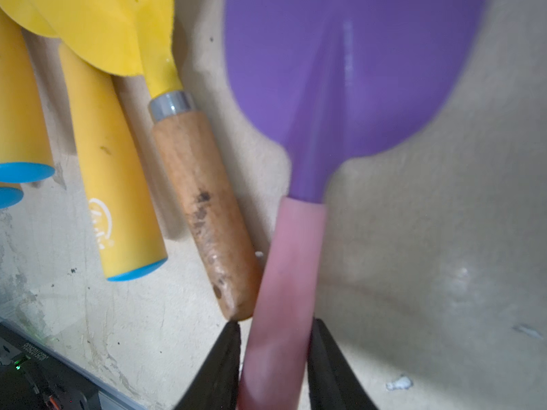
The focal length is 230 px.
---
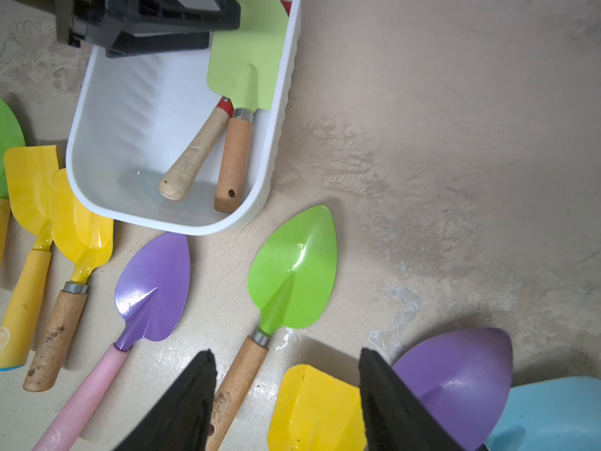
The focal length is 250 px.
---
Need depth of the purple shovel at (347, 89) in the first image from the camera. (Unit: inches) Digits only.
2.9
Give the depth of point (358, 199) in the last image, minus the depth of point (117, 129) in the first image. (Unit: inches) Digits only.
5.3
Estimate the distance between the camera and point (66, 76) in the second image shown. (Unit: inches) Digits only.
10.9
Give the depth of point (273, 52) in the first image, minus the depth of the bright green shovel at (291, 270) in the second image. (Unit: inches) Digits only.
-5.8
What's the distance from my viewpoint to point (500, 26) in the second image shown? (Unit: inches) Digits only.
9.7
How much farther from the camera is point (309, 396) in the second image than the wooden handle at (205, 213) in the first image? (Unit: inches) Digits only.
4.7
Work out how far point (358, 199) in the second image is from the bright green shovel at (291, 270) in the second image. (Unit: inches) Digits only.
3.4
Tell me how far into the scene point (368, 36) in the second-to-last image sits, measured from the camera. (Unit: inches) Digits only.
2.7
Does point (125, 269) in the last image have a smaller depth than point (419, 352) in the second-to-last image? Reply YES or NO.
NO
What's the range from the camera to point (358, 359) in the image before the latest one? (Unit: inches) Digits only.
4.0
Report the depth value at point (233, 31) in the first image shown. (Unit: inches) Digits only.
3.4
